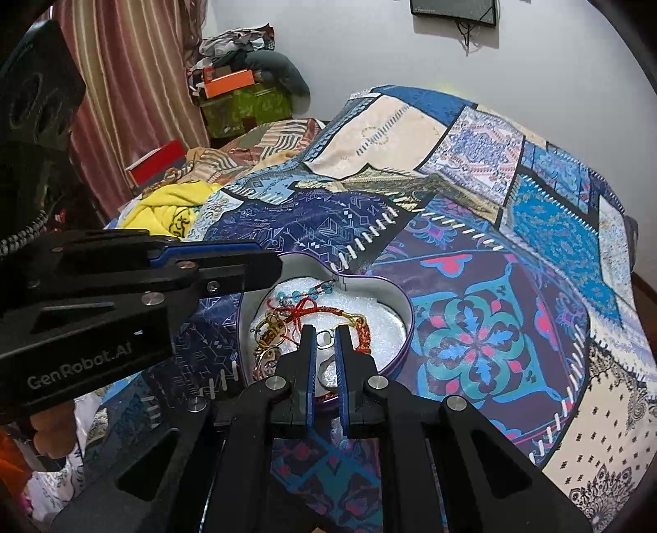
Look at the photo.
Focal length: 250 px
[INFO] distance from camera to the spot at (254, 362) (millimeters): 127
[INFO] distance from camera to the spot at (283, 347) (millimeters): 132
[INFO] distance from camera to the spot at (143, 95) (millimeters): 1031
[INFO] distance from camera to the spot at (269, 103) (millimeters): 1273
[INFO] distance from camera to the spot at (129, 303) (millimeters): 52
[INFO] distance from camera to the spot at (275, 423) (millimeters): 63
